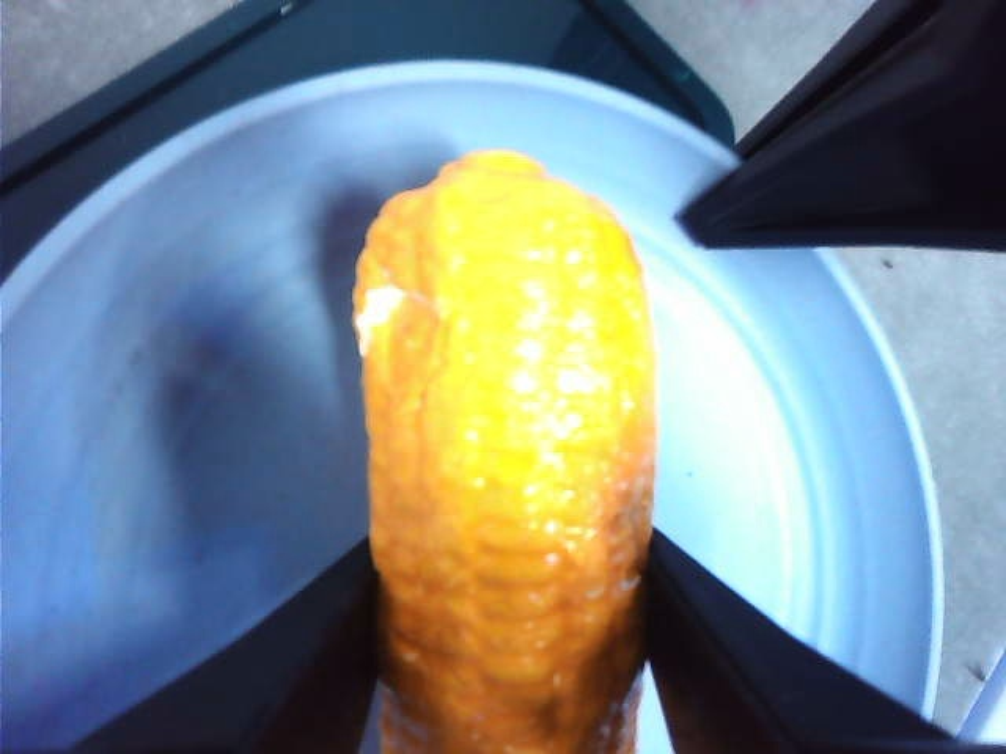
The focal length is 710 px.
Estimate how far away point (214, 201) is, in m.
0.128
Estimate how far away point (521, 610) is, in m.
0.090
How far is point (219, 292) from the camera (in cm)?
13.9
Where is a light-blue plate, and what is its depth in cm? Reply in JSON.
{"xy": [143, 442], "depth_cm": 13.1}
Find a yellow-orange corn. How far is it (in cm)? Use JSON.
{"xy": [506, 473], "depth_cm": 9.0}
